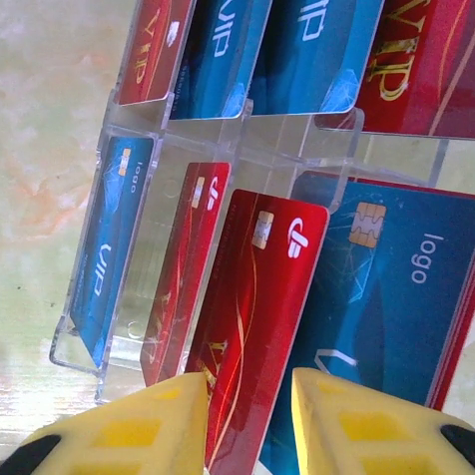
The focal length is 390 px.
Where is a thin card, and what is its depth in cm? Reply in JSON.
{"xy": [114, 211], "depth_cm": 15.4}
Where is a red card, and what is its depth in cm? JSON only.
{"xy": [156, 45], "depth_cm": 14.6}
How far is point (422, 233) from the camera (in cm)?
8.8
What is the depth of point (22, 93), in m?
0.173
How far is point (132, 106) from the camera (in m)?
0.161
